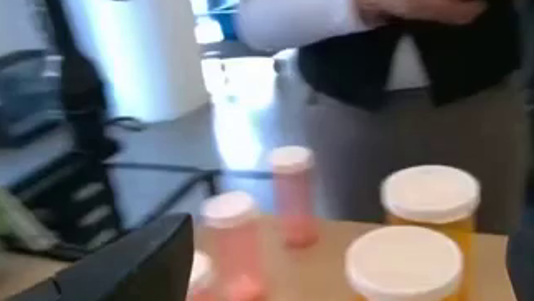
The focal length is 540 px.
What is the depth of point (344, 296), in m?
0.347
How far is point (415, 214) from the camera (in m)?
0.311
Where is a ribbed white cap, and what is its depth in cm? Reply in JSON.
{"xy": [429, 194], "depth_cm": 32.4}
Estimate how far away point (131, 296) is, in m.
0.076
